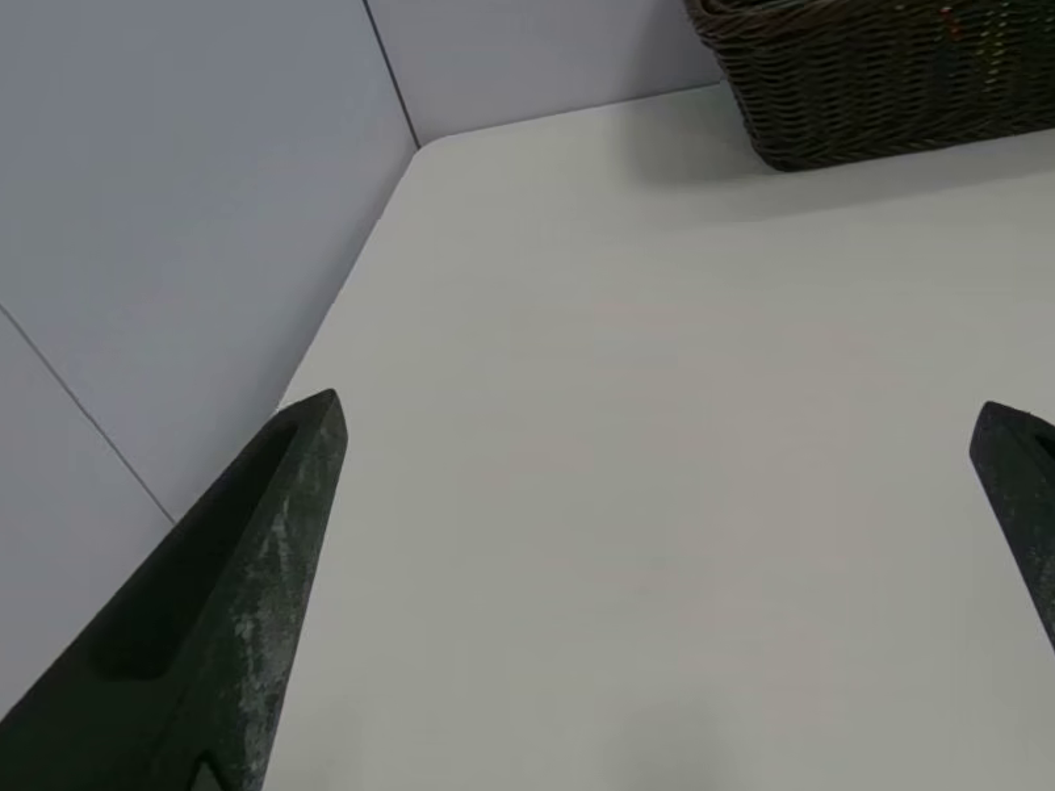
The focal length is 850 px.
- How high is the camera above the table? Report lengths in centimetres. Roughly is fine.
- 23 cm
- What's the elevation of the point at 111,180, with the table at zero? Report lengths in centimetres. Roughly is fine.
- 12 cm
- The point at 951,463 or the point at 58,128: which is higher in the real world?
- the point at 58,128
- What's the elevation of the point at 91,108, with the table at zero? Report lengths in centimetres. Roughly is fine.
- 15 cm
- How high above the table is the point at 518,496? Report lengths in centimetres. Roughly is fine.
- 0 cm
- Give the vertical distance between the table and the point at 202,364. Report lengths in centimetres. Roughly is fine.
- 4 cm
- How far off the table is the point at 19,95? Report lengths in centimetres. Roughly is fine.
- 17 cm
